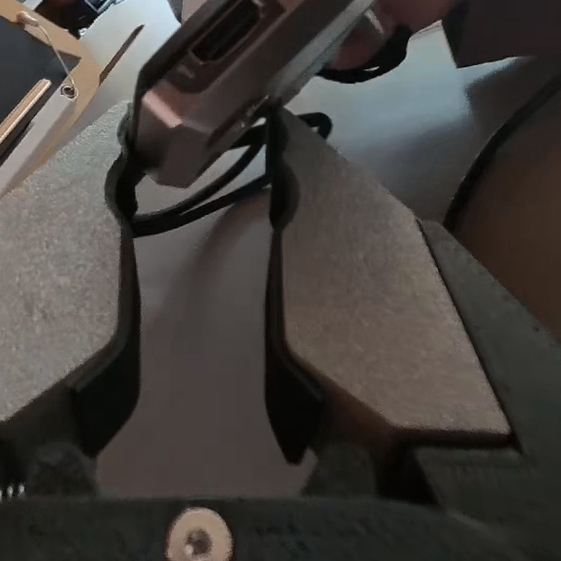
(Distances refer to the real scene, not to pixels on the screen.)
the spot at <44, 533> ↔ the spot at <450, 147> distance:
0.279 meters
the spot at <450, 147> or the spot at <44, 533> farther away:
the spot at <450, 147>
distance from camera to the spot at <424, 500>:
0.068 meters
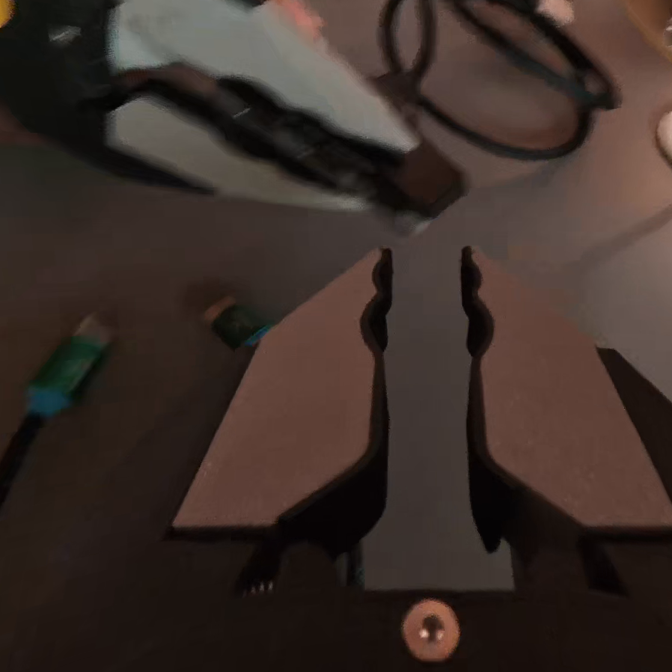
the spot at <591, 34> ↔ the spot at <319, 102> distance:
0.277 meters
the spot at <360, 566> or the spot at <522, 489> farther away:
the spot at <360, 566>
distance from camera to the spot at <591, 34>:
0.304 meters
